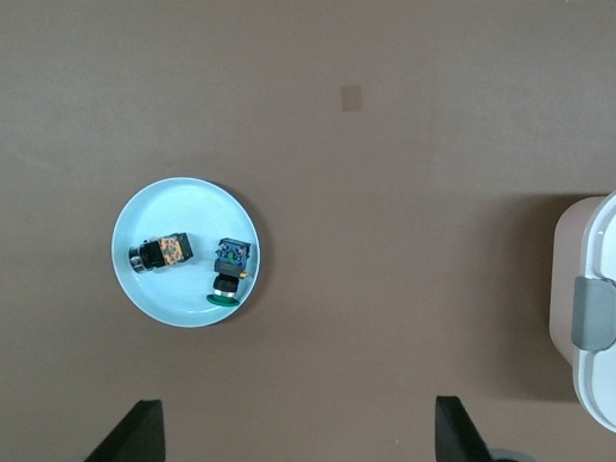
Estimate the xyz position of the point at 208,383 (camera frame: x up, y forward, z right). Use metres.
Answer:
(-0.198, 0.602, -0.129)

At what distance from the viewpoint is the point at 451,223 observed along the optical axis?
543mm

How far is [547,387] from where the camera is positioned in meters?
0.55

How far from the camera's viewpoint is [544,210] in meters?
0.53

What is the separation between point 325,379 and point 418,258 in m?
0.19

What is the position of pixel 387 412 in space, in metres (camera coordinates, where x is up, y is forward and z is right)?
(-0.231, 0.577, 0.101)

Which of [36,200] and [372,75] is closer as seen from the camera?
[372,75]

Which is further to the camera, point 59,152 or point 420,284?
point 59,152

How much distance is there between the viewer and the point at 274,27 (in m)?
0.54

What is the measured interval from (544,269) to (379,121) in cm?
26.4

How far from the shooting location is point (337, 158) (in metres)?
0.55

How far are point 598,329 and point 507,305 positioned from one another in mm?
158

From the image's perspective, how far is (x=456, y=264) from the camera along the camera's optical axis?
0.55 metres

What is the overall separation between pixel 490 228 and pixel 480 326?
0.12m

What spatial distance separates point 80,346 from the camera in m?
0.62

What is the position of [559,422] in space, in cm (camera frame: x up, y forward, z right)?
(-23.8, 55.0, 31.3)

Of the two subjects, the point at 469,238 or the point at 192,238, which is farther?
the point at 192,238

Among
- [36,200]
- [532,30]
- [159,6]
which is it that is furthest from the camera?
[36,200]

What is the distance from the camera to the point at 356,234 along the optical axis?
0.56m

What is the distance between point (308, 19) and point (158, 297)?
387mm

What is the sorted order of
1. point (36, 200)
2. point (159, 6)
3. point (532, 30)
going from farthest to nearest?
point (36, 200) > point (159, 6) > point (532, 30)

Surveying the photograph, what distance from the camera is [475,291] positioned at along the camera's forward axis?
0.55 meters

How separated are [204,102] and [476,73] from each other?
0.32 meters
